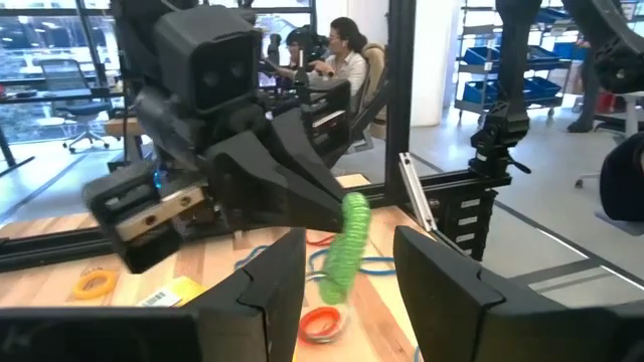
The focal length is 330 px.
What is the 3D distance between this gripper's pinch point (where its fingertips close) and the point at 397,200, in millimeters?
546

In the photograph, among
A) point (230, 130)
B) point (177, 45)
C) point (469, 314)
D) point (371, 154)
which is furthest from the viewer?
point (371, 154)

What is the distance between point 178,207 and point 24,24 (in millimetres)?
4287

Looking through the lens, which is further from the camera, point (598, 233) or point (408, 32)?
point (598, 233)

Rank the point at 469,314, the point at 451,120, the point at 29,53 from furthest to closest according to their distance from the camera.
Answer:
the point at 451,120
the point at 29,53
the point at 469,314

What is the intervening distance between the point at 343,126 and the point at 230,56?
0.10 m

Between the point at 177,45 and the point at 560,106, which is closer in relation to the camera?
the point at 177,45

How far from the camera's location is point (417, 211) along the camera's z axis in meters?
0.58

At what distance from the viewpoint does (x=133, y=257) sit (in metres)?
0.17

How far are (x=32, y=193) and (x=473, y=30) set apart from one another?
4.98 m

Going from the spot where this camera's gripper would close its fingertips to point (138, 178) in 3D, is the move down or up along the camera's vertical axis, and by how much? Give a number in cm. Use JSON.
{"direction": "up", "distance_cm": 2.2}

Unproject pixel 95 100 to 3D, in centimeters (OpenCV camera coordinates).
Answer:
(-245.5, -90.1, 345.8)

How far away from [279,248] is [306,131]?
0.13m

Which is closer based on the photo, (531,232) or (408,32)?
(408,32)

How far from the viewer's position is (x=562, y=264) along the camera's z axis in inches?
69.87

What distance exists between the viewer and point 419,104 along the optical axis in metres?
3.95

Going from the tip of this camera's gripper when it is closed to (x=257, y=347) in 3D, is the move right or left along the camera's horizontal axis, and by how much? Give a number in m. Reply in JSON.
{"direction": "left", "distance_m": 0.021}

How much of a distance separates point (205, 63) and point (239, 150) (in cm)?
5.0

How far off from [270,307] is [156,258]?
0.15m

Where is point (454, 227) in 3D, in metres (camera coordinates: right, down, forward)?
(0.280, 0.094, 0.699)

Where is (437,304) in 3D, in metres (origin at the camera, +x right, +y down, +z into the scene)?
(0.026, 0.028, 0.076)

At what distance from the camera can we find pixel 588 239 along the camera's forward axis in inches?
78.20

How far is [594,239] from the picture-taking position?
198.4 centimetres

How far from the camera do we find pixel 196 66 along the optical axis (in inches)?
6.73

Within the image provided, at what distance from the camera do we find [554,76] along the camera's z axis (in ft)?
14.96

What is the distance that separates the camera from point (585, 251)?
6.166 feet

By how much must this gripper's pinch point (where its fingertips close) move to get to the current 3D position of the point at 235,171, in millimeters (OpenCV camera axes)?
(-57, -26, 66)
